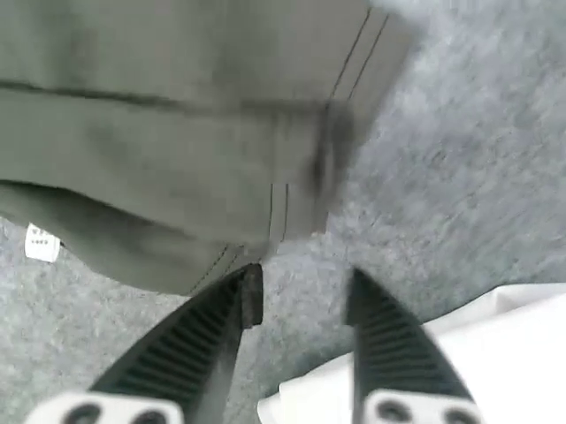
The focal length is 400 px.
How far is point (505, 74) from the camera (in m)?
0.17
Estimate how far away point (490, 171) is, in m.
0.18
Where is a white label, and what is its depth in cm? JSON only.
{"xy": [39, 244], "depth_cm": 18.2}
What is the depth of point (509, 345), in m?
0.19
